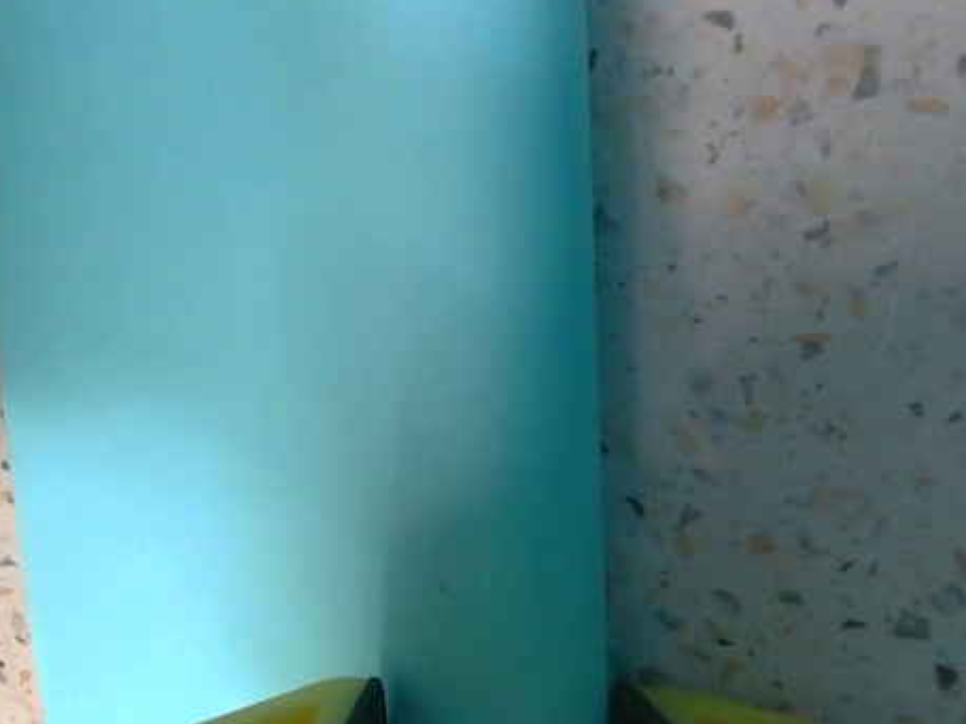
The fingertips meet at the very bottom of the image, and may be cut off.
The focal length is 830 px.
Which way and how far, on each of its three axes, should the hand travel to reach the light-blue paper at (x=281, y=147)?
2.6cm left; 5.7cm up; 3.1cm forward
